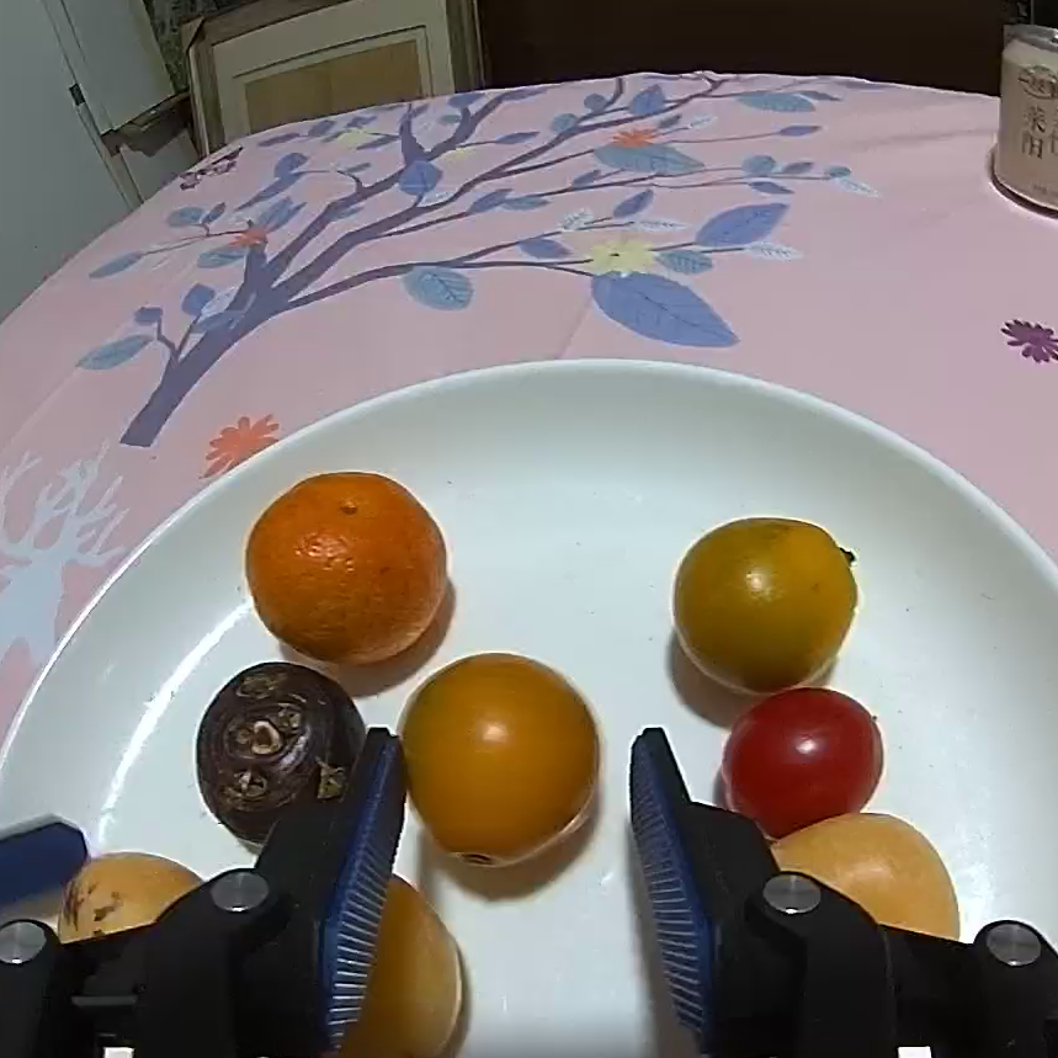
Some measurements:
If the red tomato near (x=806, y=755) and the orange near (x=346, y=561) were swept rightward together in the camera's view, which of the orange near (x=346, y=561) or the red tomato near (x=806, y=755) would be at the back, liable to be bumped from behind? -> The orange.
Moving leftward in the image from the red tomato near (x=806, y=755), is the gripper heading toward or away from the orange-yellow fruit near (x=498, y=739)? -> Toward.
